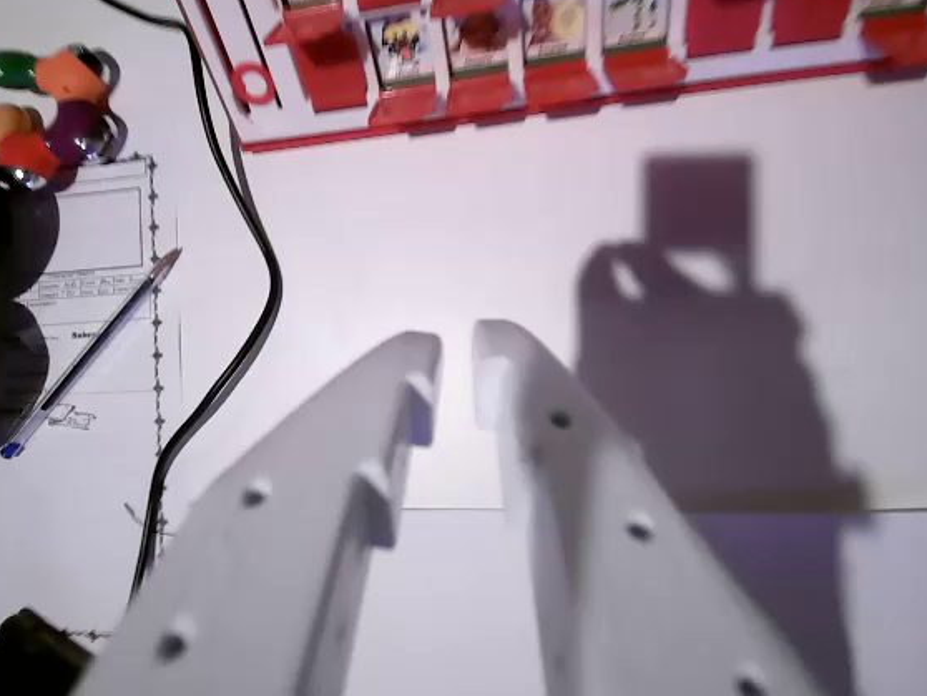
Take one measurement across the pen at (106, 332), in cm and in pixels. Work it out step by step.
Real size ≈ 14.1 cm
Opposite edges: (3, 457), (175, 250)
Apparent size = √((175 - 3)² + (457 - 250)²) = 269 px
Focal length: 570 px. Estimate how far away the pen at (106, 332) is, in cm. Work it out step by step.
Distance from the camera = focal length · real size / apparent size = 570 · 14.1 / 269 = 29.9 cm
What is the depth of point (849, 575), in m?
0.222
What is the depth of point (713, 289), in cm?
23.8
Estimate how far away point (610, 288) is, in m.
0.246
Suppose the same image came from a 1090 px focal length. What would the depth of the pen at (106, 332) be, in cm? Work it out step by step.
Distance from the camera = focal length · real size / apparent size = 1090 · 14.1 / 269 = 57.1 cm
